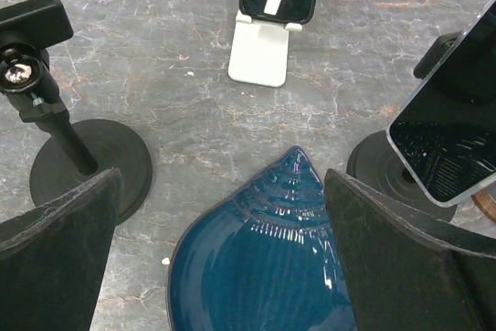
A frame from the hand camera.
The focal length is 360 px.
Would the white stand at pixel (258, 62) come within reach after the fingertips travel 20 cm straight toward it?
no

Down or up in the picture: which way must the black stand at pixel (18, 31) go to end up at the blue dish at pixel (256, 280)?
down

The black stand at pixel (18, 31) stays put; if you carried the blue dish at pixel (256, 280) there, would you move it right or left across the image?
left

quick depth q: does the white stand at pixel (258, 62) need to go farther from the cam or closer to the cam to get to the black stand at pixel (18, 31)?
closer

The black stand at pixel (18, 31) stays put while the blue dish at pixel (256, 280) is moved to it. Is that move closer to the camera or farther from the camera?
closer

